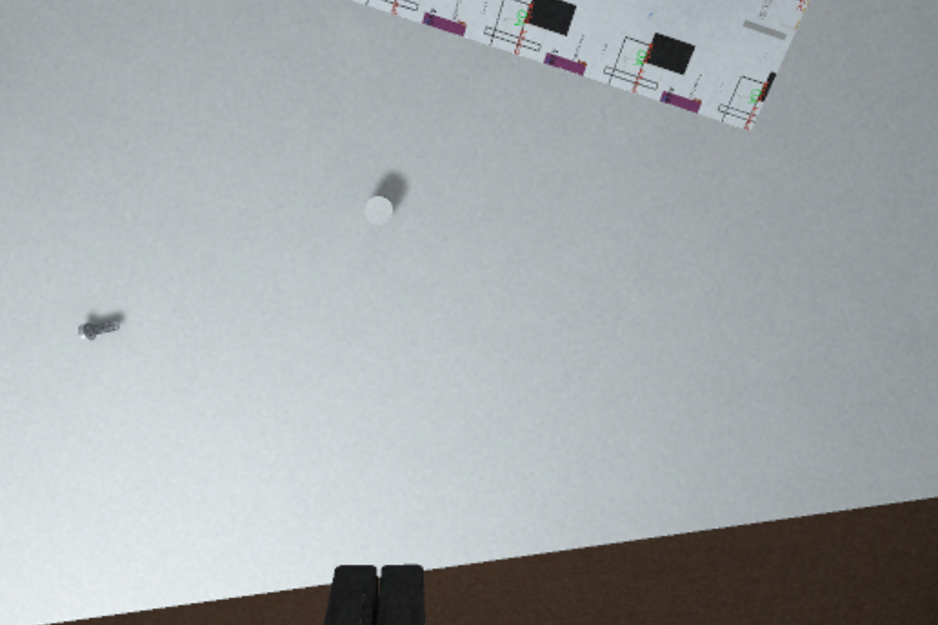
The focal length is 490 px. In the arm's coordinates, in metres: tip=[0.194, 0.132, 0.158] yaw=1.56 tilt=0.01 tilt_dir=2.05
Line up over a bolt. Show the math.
Bolt: at (91, 329)
Where the gripper would land: (397, 350)
Error right in the picture ≈ -0.190 m
Error up in the picture ≈ 0.021 m
Picture right, in the arm's axes = (cos(yaw), sin(yaw)) = (cos(1.56), sin(1.56)) = (0.011, 1.000)
Picture up, in the arm's axes = (-sin(yaw), cos(yaw)) = (-1.000, 0.011)
Move = error right × picture right + error up × picture up = -0.190 × (0.011, 1.000) + 0.021 × (-1.000, 0.011) = (-0.023, -0.190) m
Target = tip + move = (0.194, 0.132) + (-0.023, -0.190) = (0.171, -0.058) m
Length of the move = √((-0.023)² + (-0.190)²) = 0.191 m
Lined up before the move (within 0.02 m)? 0.191 ≥ 0.02, so no
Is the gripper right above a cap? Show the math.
Cap: at (379, 209)
Where the gripper would land: (397, 350)
Error right in the picture ≈ -0.008 m
Error up in the picture ≈ 0.089 m
Picture right, in the arm's axes = (cos(yaw), sin(yaw)) = (cos(1.56), sin(1.56)) = (0.011, 1.000)
Picture up, in the arm's axes = (-sin(yaw), cos(yaw)) = (-1.000, 0.011)
Move = error right × picture right + error up × picture up = -0.008 × (0.011, 1.000) + 0.089 × (-1.000, 0.011) = (-0.089, -0.007) m
Target = tip + move = (0.194, 0.132) + (-0.089, -0.007) = (0.105, 0.125) m
Length of the move = √((-0.089)² + (-0.007)²) = 0.089 m
Lined up (within 0.02 m)? 0.089 ≥ 0.02, so no
